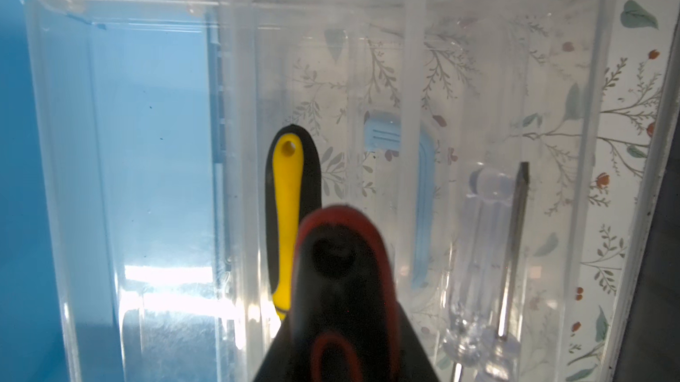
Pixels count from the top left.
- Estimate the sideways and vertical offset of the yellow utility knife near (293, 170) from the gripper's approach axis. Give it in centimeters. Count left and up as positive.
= (1.7, 3.6)
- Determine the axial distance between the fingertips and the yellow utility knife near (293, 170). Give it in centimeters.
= 2.6
